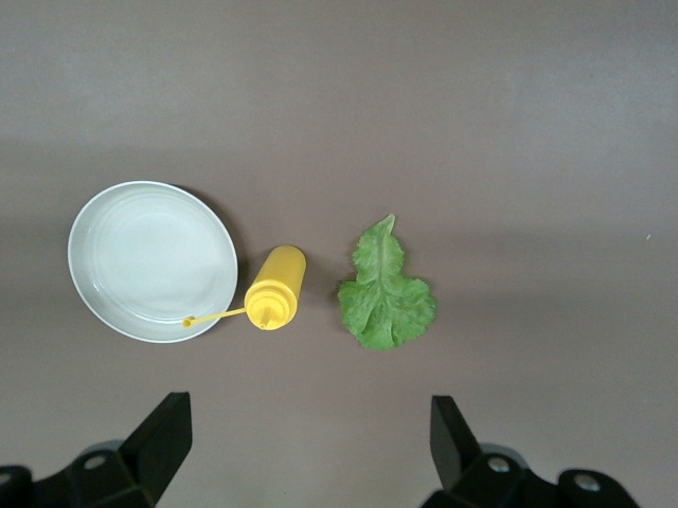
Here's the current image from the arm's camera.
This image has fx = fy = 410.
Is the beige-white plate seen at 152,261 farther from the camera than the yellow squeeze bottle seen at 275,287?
Yes.
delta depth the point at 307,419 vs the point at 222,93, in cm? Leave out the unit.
10.9
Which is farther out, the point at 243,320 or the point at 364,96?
point at 243,320
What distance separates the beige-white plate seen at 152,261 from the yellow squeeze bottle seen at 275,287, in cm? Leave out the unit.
21.6
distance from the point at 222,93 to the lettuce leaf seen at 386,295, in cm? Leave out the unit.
30.0
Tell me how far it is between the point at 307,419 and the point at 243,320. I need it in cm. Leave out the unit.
16.9
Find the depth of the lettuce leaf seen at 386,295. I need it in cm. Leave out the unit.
50.2
